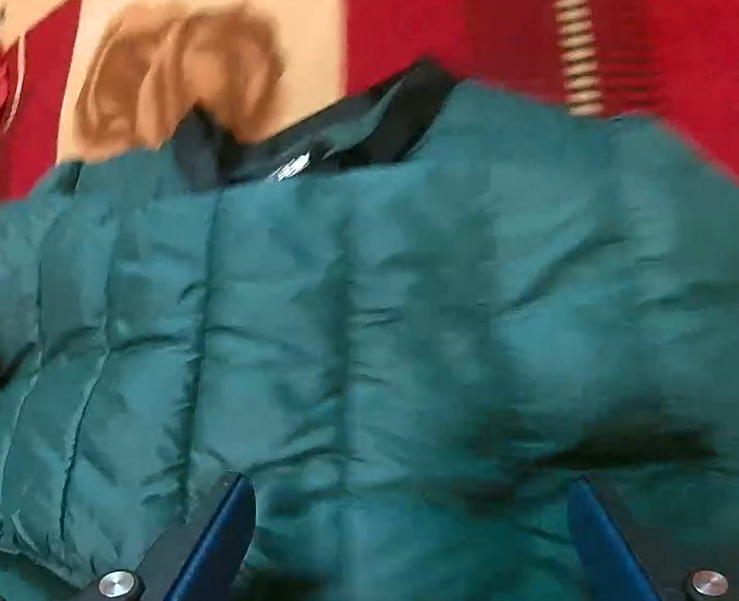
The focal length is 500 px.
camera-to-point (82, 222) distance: 24.1 cm.
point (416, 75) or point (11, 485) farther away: Point (416, 75).
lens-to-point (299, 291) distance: 17.3 cm.
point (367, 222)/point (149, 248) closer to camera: Point (367, 222).
